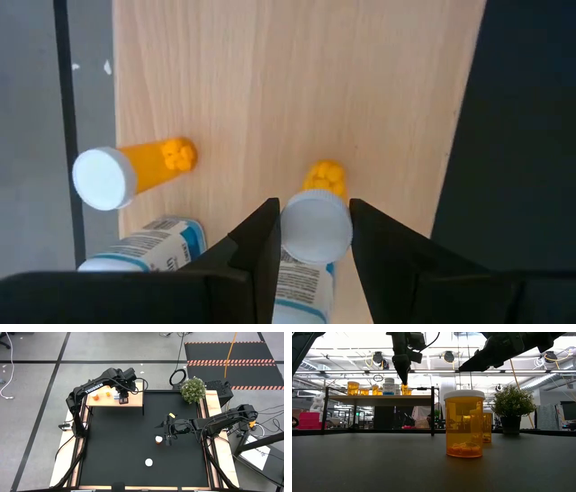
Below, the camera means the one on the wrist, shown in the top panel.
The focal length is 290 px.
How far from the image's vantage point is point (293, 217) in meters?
0.097

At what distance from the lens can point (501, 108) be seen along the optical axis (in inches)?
5.50

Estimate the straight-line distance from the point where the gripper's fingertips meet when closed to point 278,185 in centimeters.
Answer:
5.7

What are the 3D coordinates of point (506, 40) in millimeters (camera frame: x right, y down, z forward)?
(100, -57, 133)

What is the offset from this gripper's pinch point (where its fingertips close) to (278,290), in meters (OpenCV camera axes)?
(-0.015, 0.033, 0.011)

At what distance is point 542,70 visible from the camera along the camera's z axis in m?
0.133

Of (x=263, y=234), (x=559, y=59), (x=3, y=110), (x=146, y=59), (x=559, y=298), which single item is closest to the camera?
(x=559, y=298)

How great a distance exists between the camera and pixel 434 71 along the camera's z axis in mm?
136

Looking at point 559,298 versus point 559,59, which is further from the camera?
point 559,59

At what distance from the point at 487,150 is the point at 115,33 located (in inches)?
8.42

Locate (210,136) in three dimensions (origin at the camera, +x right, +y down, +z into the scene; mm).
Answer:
(-45, -16, 166)

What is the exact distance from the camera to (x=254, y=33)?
152 mm

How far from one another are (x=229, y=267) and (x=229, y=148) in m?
0.111

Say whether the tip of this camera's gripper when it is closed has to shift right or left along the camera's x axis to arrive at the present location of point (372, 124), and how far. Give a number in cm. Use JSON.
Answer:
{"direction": "right", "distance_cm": 3.1}

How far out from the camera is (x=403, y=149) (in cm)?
14.6

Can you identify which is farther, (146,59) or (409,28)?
(146,59)

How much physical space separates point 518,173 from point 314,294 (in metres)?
0.119

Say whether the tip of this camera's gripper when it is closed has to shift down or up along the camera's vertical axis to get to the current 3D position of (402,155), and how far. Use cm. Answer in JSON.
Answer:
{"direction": "up", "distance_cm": 2.4}

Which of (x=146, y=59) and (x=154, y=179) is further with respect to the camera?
(x=146, y=59)

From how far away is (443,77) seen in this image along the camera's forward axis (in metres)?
0.136

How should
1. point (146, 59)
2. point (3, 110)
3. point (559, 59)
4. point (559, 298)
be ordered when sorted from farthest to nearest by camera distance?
point (3, 110)
point (146, 59)
point (559, 59)
point (559, 298)

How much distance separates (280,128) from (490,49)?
10.7 cm

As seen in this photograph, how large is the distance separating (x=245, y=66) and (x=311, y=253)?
0.106m

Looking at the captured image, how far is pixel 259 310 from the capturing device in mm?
68

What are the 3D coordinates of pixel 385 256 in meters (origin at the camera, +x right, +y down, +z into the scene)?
(0.025, 0.024, 0.077)

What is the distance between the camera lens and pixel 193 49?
160 mm

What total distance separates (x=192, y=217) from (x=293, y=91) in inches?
3.81
